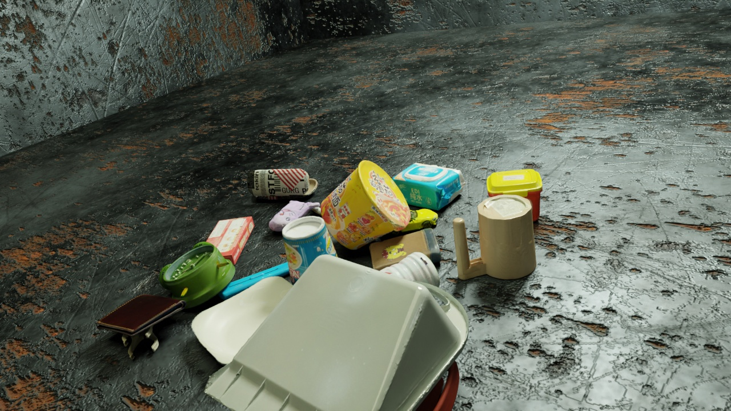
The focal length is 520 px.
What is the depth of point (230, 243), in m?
1.040
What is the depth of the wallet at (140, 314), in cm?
83.5
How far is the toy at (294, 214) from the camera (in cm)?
108.2
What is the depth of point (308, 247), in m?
0.809
